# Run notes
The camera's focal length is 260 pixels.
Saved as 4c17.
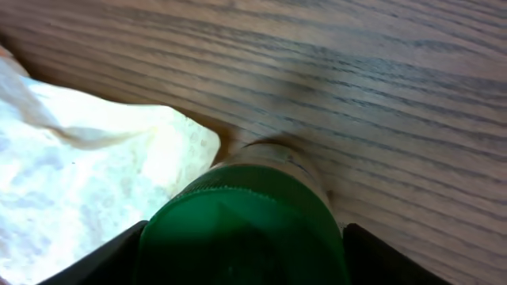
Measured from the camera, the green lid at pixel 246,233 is 6.8cm away.
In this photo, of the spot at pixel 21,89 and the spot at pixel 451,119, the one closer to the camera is the spot at pixel 451,119.
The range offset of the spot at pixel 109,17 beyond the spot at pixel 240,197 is 9.3cm.
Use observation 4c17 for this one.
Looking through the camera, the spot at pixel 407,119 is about 13.3cm away.
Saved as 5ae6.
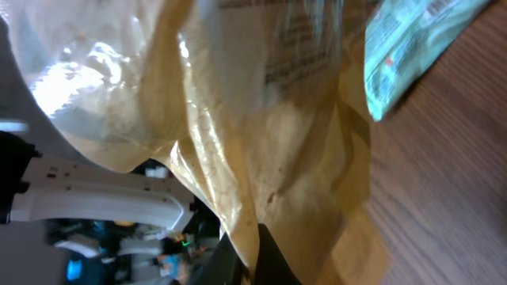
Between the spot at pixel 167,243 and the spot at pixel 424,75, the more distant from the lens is the spot at pixel 167,243.
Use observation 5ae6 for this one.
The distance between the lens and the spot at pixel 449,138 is 20.3cm.
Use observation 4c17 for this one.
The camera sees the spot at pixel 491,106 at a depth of 12.5cm.
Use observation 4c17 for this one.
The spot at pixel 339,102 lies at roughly 13.9cm from the camera.
